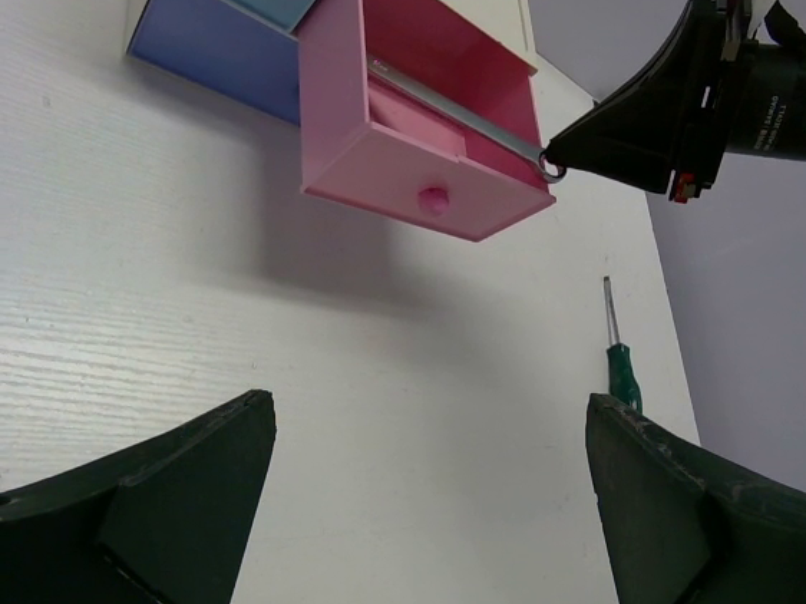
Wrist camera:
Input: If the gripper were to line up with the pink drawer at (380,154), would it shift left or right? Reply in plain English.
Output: The side of the gripper that the pink drawer is on is the left.
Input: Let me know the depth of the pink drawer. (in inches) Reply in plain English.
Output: The pink drawer is at a depth of 12.0in.
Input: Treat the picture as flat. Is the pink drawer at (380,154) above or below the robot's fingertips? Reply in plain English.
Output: The pink drawer at (380,154) appears above the robot's fingertips in the picture.
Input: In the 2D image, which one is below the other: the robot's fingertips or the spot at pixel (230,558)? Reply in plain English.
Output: In the 2D image, the spot at pixel (230,558) is below the robot's fingertips.
